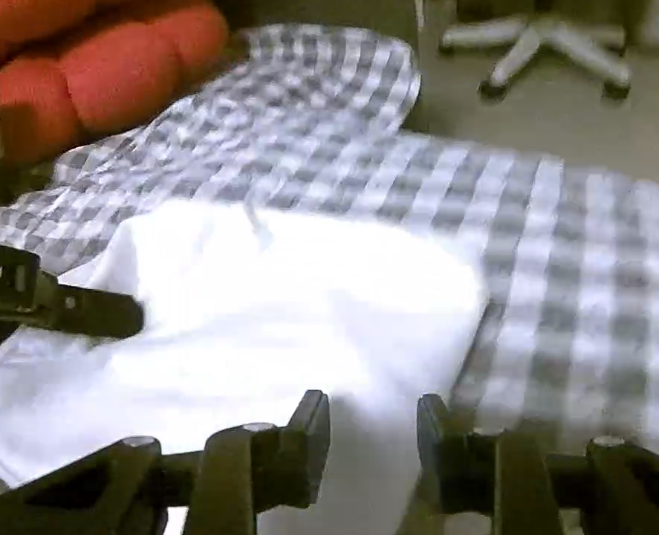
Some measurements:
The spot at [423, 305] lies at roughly 0.217 metres from the camera.
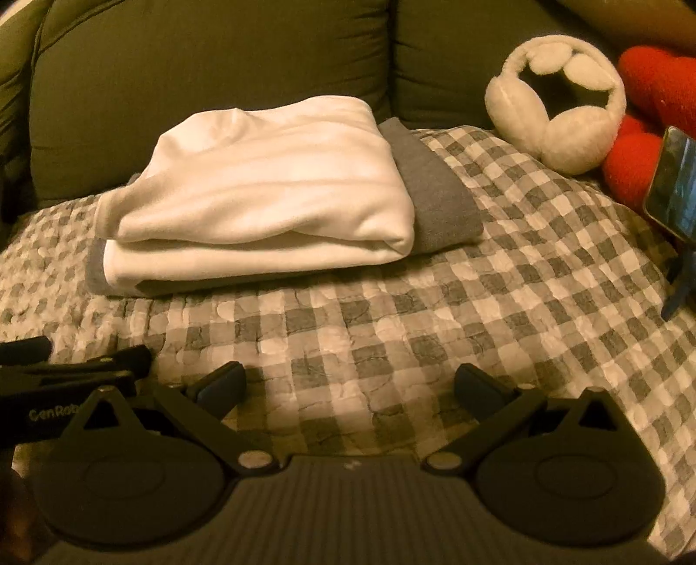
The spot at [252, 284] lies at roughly 0.197 metres from the camera.
